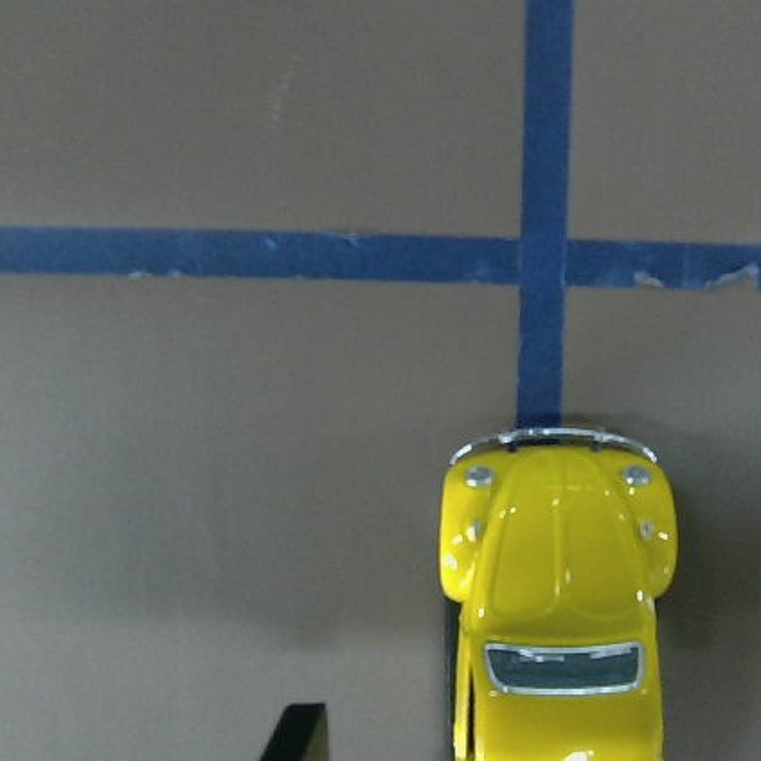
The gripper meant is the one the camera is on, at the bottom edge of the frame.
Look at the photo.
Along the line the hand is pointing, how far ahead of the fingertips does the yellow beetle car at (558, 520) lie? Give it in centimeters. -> 0.6 centimeters
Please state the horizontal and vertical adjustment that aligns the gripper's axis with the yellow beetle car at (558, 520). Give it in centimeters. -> 0.3 centimeters right and 4.1 centimeters up
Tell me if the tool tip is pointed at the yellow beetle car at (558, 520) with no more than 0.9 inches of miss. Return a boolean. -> false
